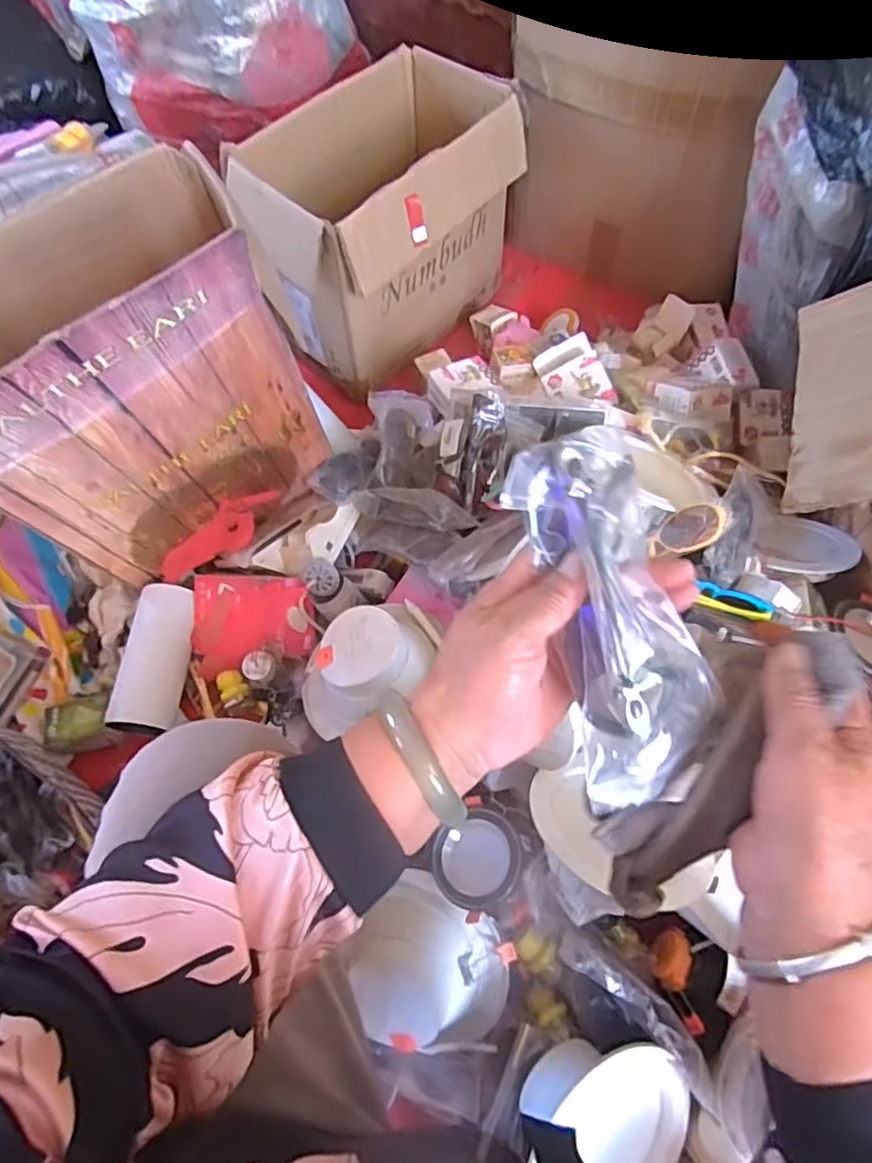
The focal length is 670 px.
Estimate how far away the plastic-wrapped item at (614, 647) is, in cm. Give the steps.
Edge pixels: (558, 438), (663, 796)
Real size ≈ 17.7 cm
Size in the image = √((663 − 558)² + (796 − 438)²) = 373 px
Distance from the camera = focal length × real size ÷ size in the image = 670 × 17.7 ÷ 373 = 31.8 cm
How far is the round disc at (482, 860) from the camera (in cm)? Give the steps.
Edge pixels: (476, 807), (476, 912)
Real size ≈ 10.3 cm
Size in the image = 912 − 807 = 105 px
Distance from the camera = focal length × real size ÷ size in the image = 670 × 10.3 ÷ 105 = 65.7 cm
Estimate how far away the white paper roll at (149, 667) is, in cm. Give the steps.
Edge pixels: (168, 584), (139, 730)
Real size ≈ 18.1 cm
Size in the image = √((168 − 139)² + (730 − 584)²) = 149 px
Distance from the camera = focal length × real size ÷ size in the image = 670 × 18.1 ÷ 149 = 81.4 cm
